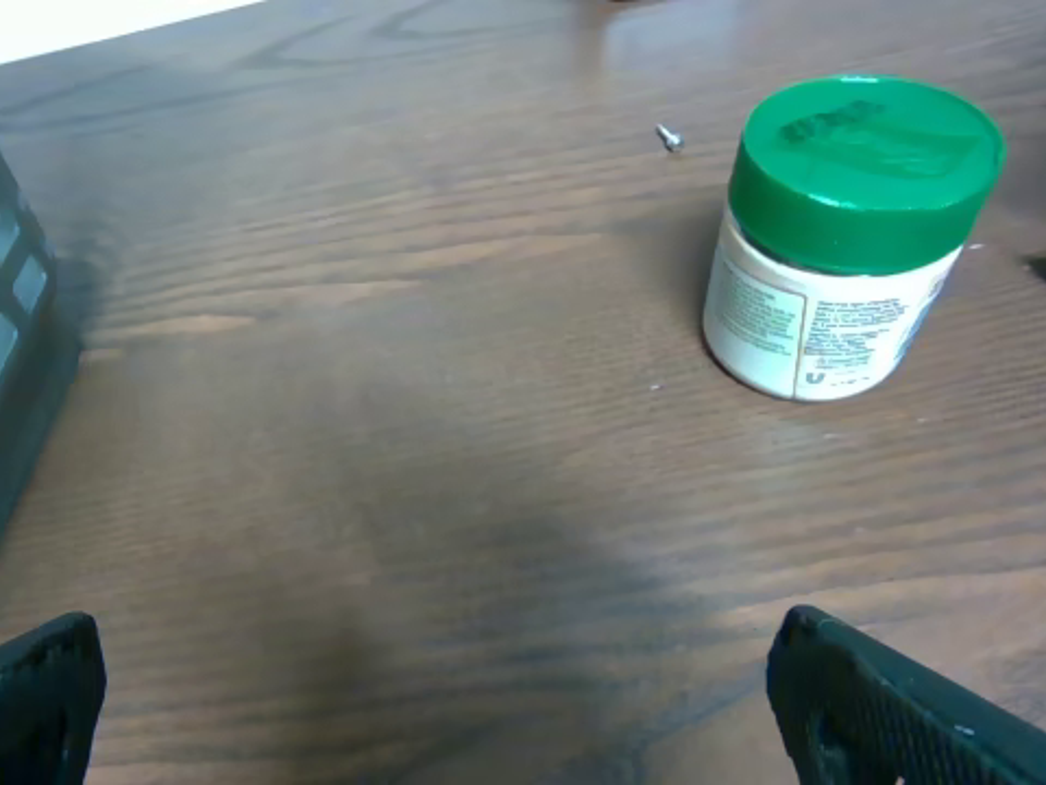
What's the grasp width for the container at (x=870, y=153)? ~6.7 cm
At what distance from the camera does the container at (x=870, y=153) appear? ~19.2 cm
